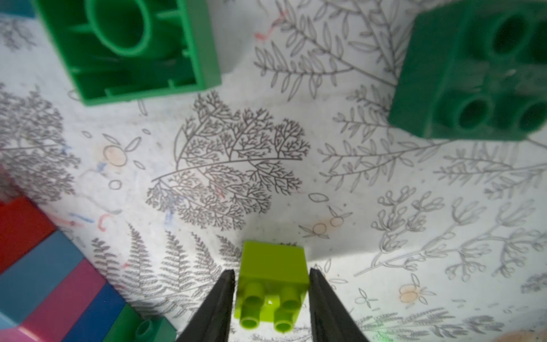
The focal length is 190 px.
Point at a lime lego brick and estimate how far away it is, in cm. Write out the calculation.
Pixel: (274, 279)
Opposite edges: (238, 283), (306, 292)
Size in pixels = sqrt((306 - 238)**2 + (292 - 283)**2) = 69 px
Physical size ~ 3.1 cm
Depth = focal length * physical size / size in pixels = 190 * 3.1 / 69 = 8.5 cm
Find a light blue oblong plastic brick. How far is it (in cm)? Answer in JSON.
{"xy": [52, 270], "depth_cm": 9.0}
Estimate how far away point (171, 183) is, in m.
0.09
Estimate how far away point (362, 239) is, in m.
0.10
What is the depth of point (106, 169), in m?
0.08
